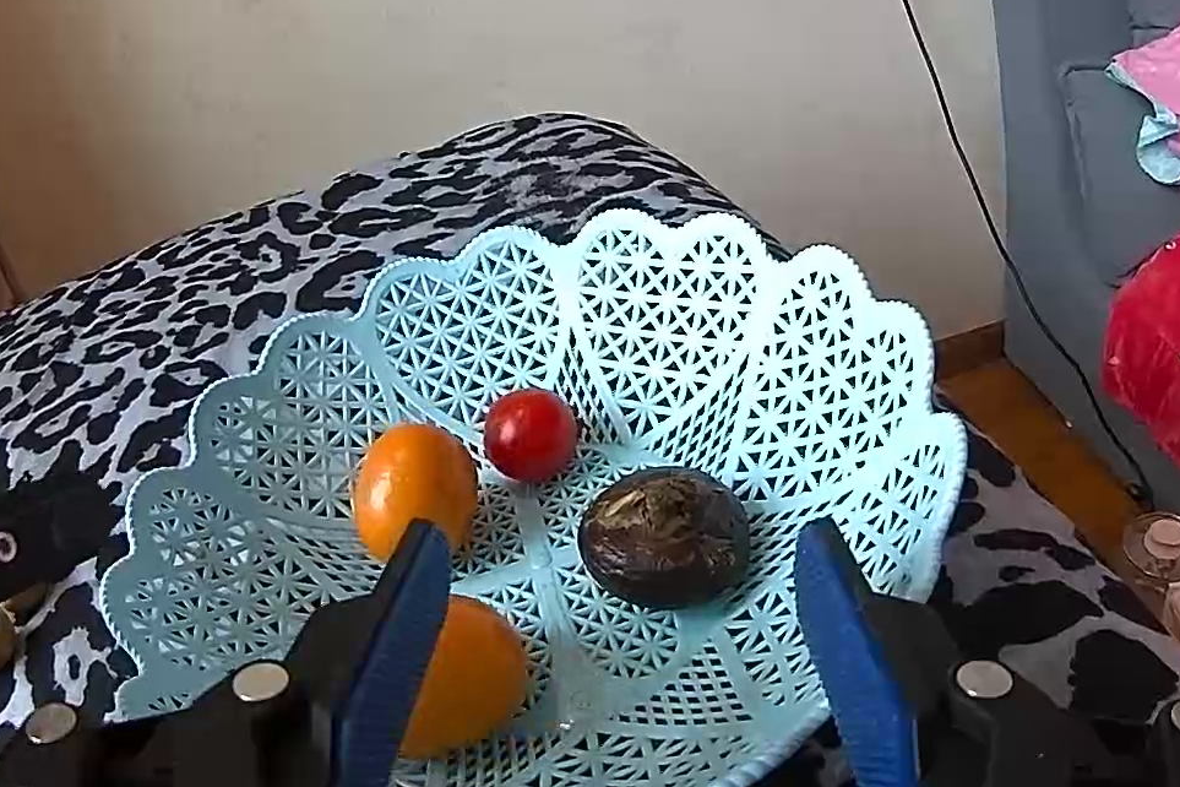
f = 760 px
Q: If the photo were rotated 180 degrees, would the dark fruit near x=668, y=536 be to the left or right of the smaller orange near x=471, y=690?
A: left
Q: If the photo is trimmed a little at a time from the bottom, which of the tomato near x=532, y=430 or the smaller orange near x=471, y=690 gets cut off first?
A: the smaller orange
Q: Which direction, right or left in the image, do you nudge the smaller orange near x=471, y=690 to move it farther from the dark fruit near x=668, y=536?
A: left
